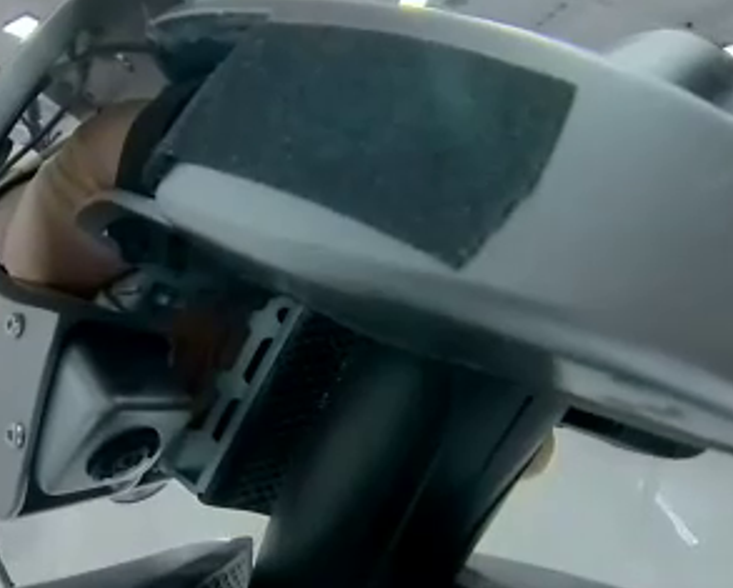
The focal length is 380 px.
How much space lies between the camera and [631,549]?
2.800 feet

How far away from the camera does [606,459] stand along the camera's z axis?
129.1cm

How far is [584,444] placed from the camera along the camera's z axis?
140.6 cm

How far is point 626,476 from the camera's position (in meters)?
1.169

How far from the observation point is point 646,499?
1037mm
